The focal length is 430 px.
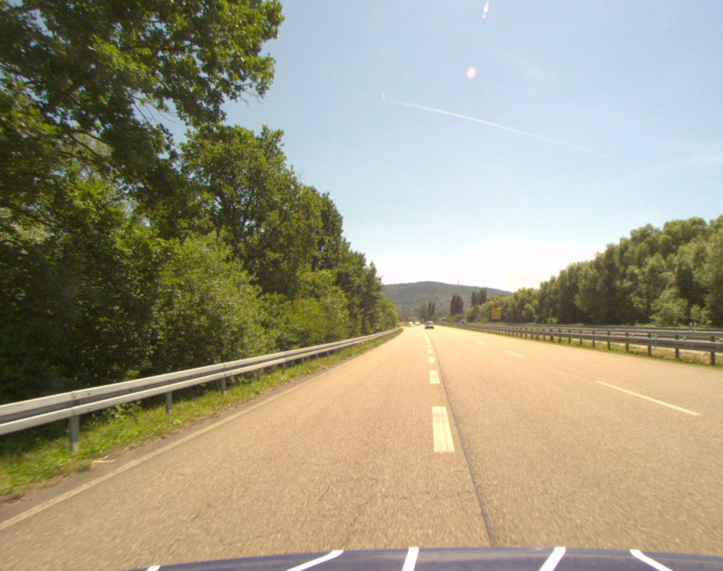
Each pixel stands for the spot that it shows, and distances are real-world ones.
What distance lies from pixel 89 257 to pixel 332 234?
26864 mm

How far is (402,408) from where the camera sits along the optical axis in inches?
325

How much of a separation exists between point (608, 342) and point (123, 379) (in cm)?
2058

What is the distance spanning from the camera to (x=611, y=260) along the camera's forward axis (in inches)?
2241

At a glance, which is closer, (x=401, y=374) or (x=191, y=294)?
(x=191, y=294)

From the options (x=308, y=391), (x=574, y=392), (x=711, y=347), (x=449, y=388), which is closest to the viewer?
(x=574, y=392)

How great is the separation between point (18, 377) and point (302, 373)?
25.9ft

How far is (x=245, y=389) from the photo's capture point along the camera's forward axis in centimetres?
1240

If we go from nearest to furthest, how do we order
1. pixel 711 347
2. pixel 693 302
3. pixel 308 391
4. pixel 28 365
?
pixel 28 365 → pixel 308 391 → pixel 711 347 → pixel 693 302

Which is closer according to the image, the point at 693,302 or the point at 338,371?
the point at 338,371

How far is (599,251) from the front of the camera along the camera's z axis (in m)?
60.5

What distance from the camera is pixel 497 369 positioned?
45.3ft

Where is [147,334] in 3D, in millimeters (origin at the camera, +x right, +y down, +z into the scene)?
(-4279, 1047, 9372)

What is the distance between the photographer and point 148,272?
10.3 meters

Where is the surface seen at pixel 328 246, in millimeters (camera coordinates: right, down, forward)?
(-2139, -2738, 32836)

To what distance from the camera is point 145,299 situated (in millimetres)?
11503

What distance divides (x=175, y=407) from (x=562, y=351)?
16.9 meters

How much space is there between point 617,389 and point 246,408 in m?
8.09

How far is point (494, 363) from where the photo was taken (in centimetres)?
1583

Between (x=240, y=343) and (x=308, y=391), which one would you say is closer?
(x=308, y=391)

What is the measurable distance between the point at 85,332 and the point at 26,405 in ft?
9.81

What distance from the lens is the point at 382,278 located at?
5269cm

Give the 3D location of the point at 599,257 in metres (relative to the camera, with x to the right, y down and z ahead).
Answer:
(35.05, -4.19, 60.25)
